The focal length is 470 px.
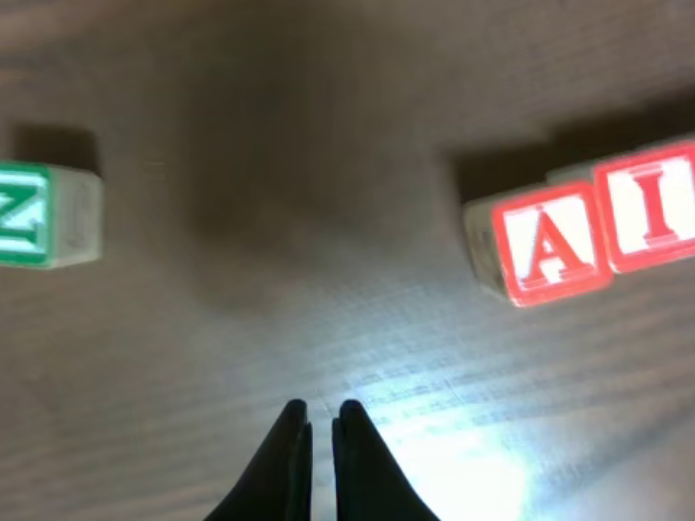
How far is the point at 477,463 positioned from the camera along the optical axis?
0.174 m

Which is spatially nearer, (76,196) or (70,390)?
(76,196)

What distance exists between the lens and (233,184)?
16.1 cm

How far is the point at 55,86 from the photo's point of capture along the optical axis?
15.5 cm

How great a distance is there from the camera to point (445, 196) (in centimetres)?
16.3

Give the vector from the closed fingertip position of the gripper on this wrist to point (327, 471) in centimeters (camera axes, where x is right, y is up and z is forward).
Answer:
(-0.1, -4.3, 7.7)

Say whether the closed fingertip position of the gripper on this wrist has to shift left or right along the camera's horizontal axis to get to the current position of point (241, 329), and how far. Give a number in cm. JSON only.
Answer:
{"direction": "left", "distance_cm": 3.1}

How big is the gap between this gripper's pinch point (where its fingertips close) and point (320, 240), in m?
0.080

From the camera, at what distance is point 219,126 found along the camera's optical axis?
0.520ft

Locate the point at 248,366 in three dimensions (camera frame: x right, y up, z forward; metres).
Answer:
(-0.036, -0.038, 0.167)

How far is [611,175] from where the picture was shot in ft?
0.441

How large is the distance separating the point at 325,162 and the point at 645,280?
0.118m

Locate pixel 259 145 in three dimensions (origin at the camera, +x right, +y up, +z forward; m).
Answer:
(-0.030, 0.039, 0.160)

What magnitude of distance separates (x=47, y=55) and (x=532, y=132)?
167mm

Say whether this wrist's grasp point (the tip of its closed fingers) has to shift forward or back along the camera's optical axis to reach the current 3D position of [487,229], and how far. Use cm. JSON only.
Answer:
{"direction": "forward", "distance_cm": 4.5}

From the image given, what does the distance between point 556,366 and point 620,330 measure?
2.5cm

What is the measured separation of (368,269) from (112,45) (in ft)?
0.382

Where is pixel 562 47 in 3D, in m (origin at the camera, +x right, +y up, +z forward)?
(0.071, 0.071, 0.160)

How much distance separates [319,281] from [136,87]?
0.300 feet

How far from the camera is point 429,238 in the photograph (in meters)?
0.165

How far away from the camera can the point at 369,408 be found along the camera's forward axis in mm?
170

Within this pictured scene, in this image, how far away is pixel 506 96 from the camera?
16.1cm

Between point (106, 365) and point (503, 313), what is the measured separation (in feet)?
0.470

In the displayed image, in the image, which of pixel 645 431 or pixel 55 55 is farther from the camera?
pixel 645 431

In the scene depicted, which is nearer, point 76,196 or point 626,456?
point 76,196
